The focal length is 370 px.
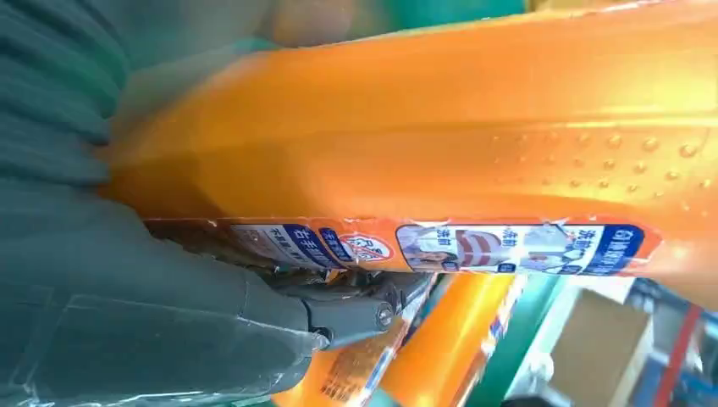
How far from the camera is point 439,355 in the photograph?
1.063ft

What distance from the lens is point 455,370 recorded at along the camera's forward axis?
12.63 inches

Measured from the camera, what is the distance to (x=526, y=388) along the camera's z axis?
665mm

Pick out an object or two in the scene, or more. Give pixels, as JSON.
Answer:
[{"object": "bottle", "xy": [440, 145]}]
